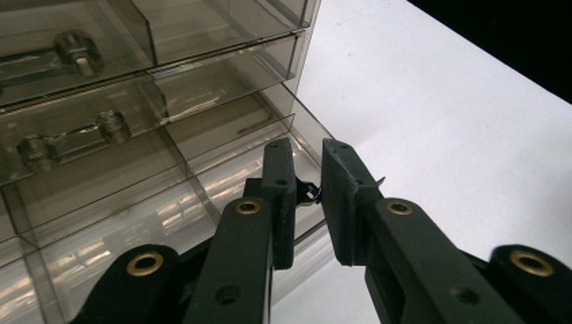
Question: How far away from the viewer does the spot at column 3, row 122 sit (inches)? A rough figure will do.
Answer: That's 4 inches.

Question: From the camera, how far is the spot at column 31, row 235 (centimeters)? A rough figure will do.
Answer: Roughly 13 centimeters.

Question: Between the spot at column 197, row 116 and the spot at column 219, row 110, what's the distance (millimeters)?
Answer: I'd say 15 millimeters.

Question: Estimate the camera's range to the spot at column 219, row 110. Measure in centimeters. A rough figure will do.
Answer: Maybe 20 centimeters.

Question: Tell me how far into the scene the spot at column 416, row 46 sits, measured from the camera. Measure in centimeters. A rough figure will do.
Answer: Roughly 30 centimeters from the viewpoint.

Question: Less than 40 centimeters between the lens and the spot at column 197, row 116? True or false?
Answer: true

